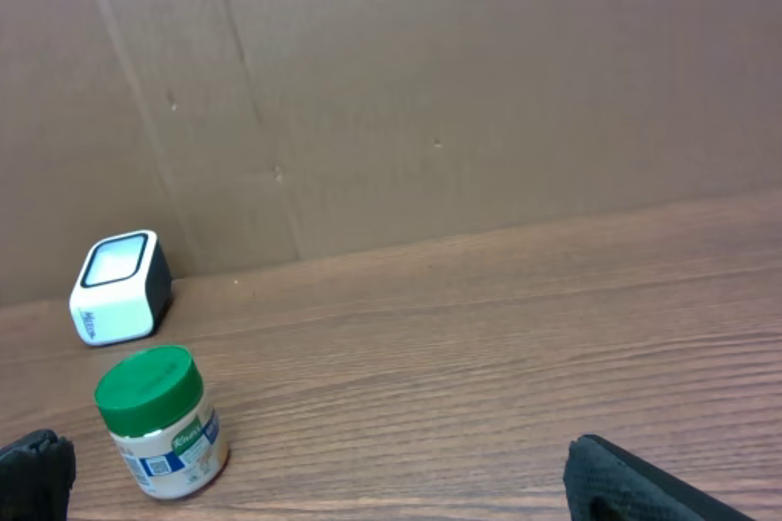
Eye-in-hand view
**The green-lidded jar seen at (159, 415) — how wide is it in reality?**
6.2 centimetres

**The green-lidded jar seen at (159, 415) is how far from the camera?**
30.6 centimetres

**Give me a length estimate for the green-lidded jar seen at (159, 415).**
10.0 centimetres

